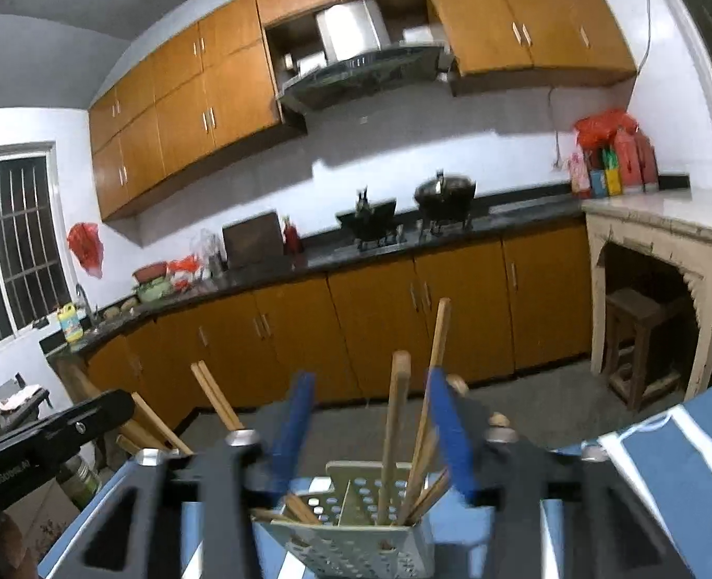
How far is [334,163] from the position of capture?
69.66 inches

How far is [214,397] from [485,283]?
1.20 metres

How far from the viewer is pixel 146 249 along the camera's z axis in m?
2.19

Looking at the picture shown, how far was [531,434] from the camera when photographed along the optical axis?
3.327ft

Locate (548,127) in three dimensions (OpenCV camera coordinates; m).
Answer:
(1.110, -0.959, 1.460)

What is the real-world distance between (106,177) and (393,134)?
2006mm

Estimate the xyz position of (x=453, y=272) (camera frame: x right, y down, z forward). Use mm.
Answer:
(396, -71, 1269)

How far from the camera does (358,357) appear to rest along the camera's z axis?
1465 millimetres

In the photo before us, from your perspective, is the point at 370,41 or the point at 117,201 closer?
the point at 370,41

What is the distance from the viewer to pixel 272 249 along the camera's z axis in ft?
6.31

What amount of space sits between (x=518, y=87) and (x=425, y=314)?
1.42 metres

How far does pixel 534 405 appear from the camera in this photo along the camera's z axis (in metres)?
1.16

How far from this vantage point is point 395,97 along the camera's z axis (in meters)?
1.60

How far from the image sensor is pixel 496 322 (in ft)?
4.26

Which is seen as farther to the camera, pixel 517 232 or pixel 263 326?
pixel 263 326

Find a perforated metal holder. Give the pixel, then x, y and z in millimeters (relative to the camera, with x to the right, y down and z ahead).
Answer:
[352, 534], at (-5, 169, 175)

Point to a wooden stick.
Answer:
(394,425)

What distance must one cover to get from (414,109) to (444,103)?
177 millimetres

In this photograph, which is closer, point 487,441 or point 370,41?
point 487,441
